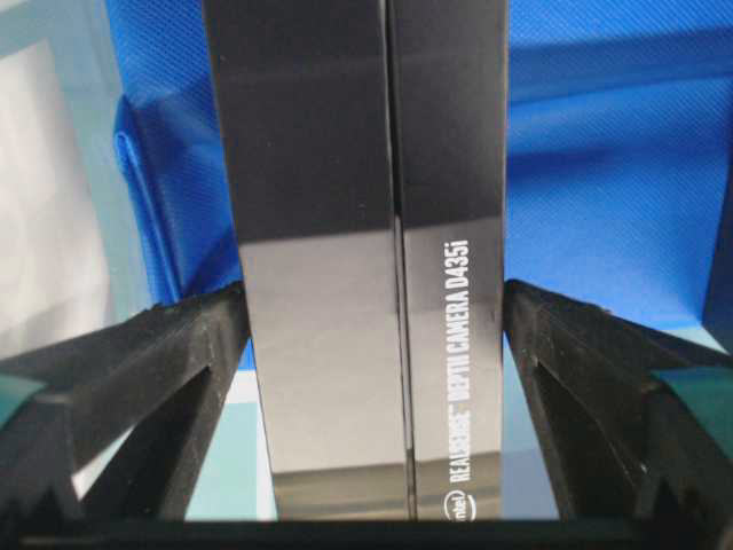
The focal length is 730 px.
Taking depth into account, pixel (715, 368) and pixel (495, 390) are 5.9 cm apart.
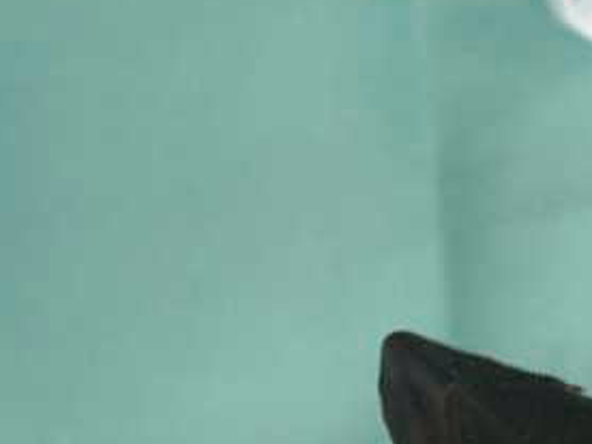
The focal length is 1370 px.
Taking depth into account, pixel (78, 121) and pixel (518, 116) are 14.0 cm apart.
